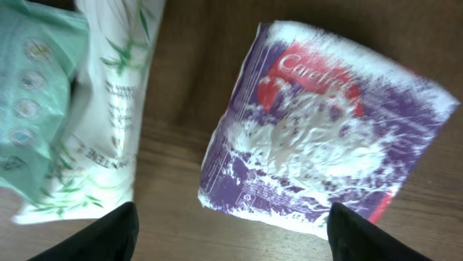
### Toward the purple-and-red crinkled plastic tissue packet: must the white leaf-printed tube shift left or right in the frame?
Right.

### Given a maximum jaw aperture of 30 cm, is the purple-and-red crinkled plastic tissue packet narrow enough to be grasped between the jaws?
Yes.

